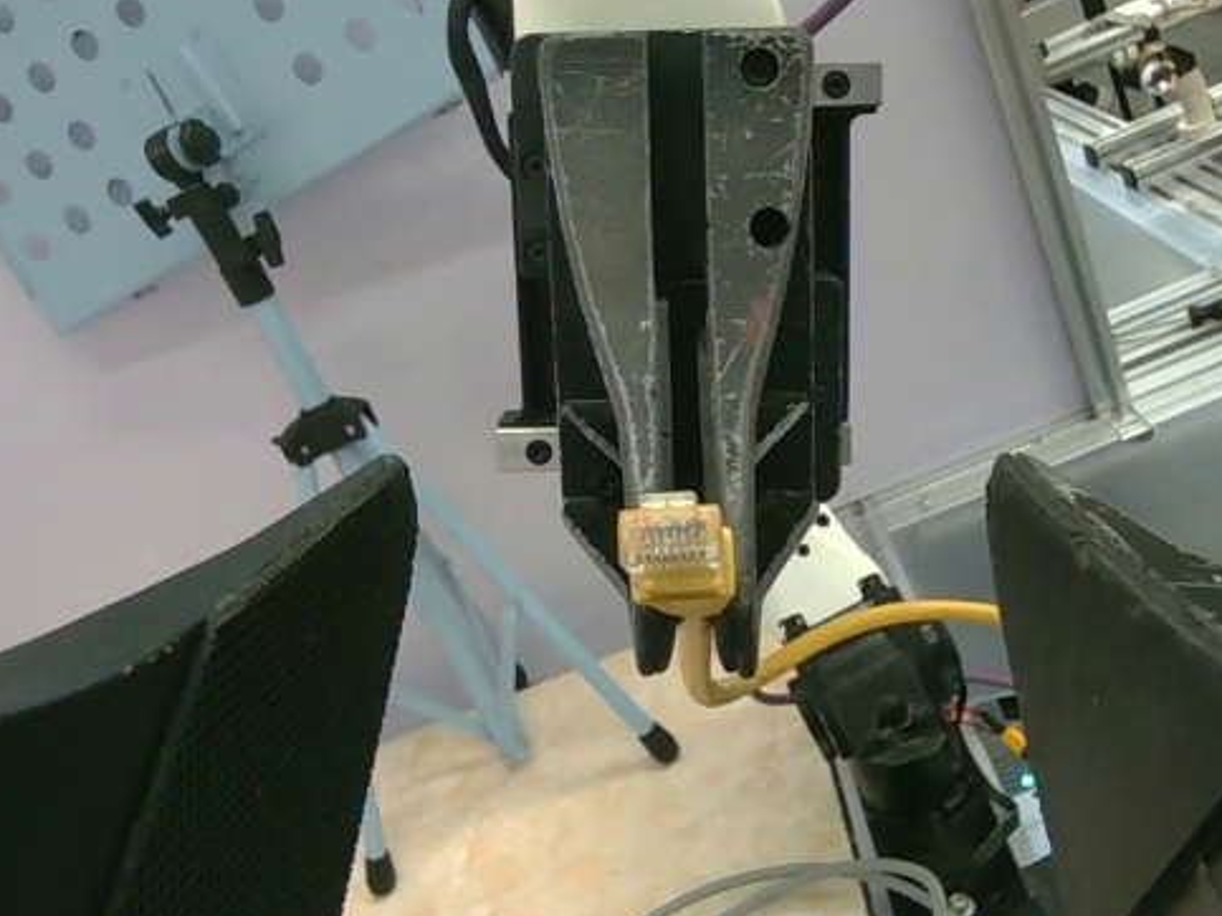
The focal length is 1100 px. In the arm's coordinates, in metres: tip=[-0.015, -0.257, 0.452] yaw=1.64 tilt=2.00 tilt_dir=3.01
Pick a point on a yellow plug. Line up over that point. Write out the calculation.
Yellow plug: at (674, 537)
Where the gripper would land: (744, 566)
Gap right in the image ≈ -0.009 m
Gap up in the image ≈ 0.004 m
Image right, in the arm's axes = (cos(yaw), sin(yaw)) = (cos(1.64), sin(1.64)) = (-0.069, 0.998)
Image up, in the arm's axes = (-sin(yaw), cos(yaw)) = (-0.998, -0.069)
Move = gap right × image right + gap up × image up = -0.009 × (-0.069, 0.998) + 0.004 × (-0.998, -0.069) = (-0.003, -0.009) m
Target = tip + move = (-0.015, -0.257) + (-0.003, -0.009) = (-0.018, -0.266) m
Distance to move = √((-0.003)² + (-0.009)²) = 0.009 m
Lined up before the move (within 0.02 m)? 0.009 < 0.02, so yes
